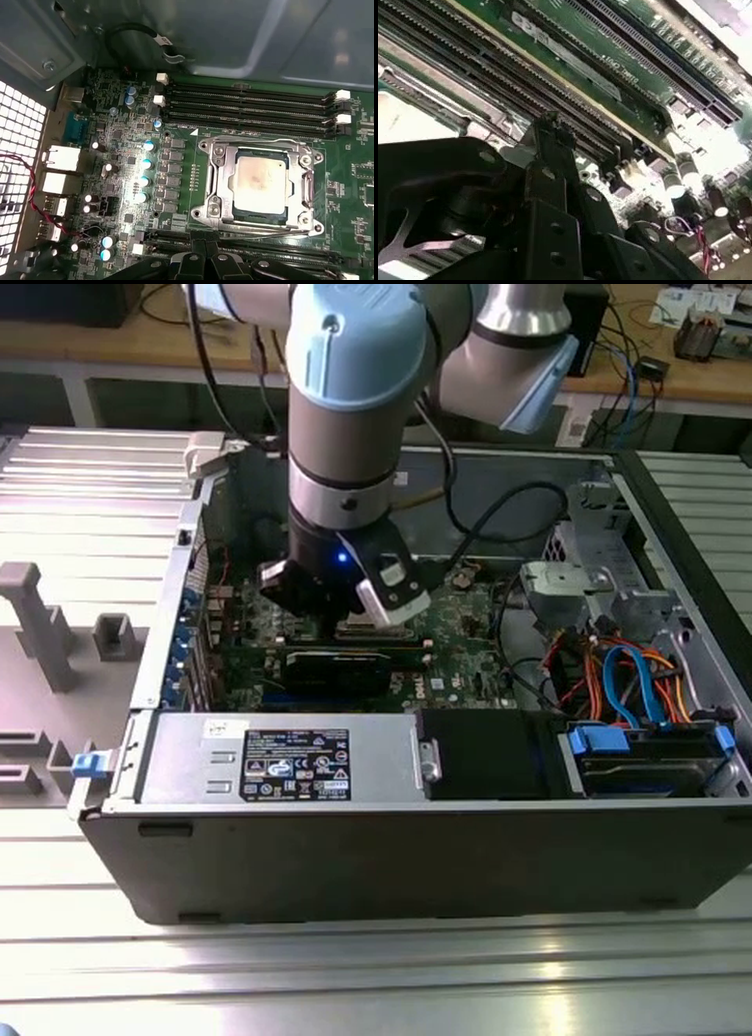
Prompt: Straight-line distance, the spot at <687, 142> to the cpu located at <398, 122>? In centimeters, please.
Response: Best guess: 12.4cm.

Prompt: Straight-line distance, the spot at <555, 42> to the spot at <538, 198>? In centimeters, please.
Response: Best guess: 6.9cm.

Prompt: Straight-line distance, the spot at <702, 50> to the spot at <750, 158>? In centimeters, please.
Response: Best guess: 12.5cm.

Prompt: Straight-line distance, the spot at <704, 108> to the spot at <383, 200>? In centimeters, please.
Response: Best guess: 12.6cm.

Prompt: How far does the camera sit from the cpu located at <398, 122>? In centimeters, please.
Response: 16.6cm from the camera.

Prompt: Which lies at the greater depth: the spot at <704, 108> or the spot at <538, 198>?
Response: I think the spot at <704, 108>.

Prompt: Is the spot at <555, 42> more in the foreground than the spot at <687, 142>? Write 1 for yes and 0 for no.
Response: 1

